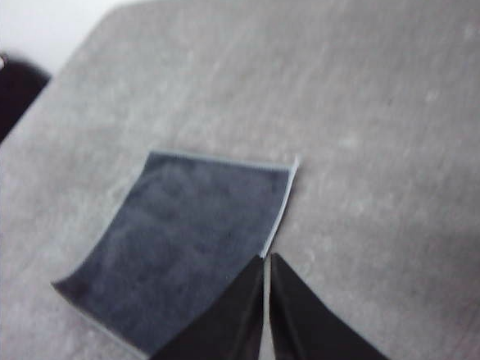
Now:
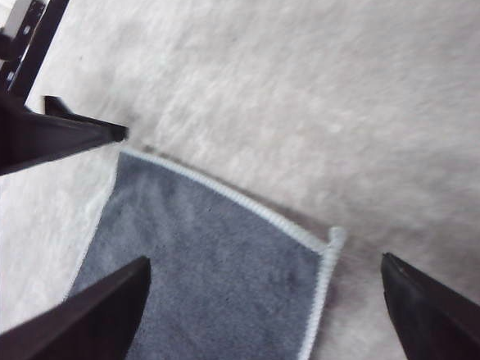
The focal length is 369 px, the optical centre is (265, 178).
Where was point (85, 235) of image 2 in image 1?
[110, 207]
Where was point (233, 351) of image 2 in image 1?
[243, 225]
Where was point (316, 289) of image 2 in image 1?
[286, 188]
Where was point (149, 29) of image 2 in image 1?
[160, 88]
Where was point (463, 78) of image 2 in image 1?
[342, 108]
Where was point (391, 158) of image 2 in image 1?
[317, 136]
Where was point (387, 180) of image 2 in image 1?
[315, 144]
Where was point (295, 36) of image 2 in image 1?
[269, 94]
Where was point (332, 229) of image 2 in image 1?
[293, 165]
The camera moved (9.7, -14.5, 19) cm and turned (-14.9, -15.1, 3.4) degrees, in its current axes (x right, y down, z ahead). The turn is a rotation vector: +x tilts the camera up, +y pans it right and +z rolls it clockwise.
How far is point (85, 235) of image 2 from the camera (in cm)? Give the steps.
In image 1: (110, 207)
Lens distortion: small
Without the rotation = (110, 207) rotated by (14.9, 15.1, -3.4) degrees = (214, 117)
Shift in x = 214 - 85 = 129 px
Pixels from centre = 214 - 265 = -51 px
Depth = (focal length * move right - pixels from centre * move ahead) / shift = (369 * 9.7 - (-51) * 19) / 129 = (3579.3 - (-969)) / 129 = 4548.3 / 129 = 35.3 cm
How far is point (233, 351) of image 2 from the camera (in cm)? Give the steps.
In image 1: (243, 225)
Lens distortion: small
Without the rotation = (243, 225) rotated by (14.9, 15.1, -3.4) degrees = (342, 126)
Shift in y = 126 - 351 = -225 px
Pixels from centre = 126 - 178 = -52 px
Depth = (focal length * move down - pixels from centre * move ahead) / shift = (369 * (-14.5) - (-52) * 19) / (-225) = (-5350.5 - (-988)) / (-225) = -4362.5 / (-225) = 19.4 cm
